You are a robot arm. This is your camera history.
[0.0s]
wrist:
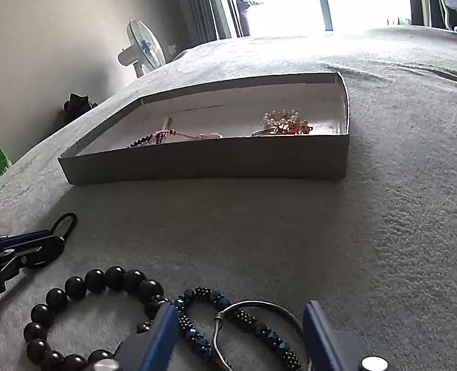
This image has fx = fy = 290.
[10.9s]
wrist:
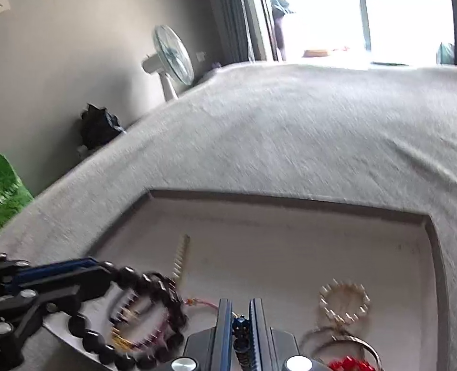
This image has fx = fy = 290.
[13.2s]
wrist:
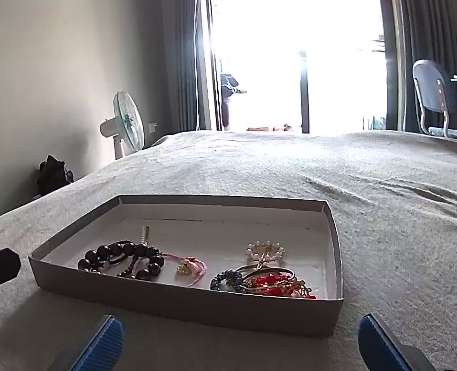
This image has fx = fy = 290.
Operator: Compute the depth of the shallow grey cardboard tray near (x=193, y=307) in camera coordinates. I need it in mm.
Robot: ~198 mm
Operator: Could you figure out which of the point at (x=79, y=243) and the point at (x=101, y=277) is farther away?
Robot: the point at (x=79, y=243)
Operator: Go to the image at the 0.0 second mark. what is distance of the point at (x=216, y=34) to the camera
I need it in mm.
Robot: ~2379 mm
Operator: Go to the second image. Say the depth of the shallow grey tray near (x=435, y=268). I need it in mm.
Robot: ~171 mm
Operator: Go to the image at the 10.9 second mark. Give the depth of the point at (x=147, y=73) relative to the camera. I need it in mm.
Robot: ~1717 mm
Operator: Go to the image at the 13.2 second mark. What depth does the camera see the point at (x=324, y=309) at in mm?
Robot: ~173 mm
